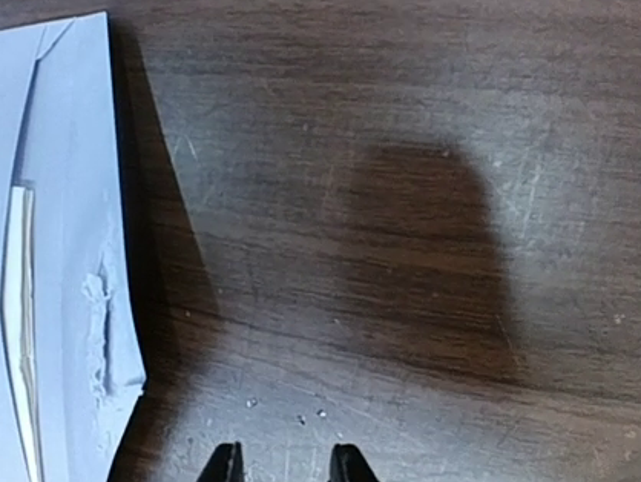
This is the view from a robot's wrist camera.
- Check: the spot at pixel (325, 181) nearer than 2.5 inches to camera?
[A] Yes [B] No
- B
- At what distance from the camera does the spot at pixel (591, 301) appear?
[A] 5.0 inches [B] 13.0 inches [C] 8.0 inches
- A
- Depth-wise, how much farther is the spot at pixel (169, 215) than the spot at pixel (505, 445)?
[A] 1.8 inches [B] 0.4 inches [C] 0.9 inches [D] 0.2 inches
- C
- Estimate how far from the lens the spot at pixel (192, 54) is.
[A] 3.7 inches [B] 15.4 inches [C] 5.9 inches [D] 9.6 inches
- C
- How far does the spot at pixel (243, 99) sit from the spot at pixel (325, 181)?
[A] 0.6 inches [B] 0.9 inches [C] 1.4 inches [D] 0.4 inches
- C
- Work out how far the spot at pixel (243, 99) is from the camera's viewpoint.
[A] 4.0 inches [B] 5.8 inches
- B
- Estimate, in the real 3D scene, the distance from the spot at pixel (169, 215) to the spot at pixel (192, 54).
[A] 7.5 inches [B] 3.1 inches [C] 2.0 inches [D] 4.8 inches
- C
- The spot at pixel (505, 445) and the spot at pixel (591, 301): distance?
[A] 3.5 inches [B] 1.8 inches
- B
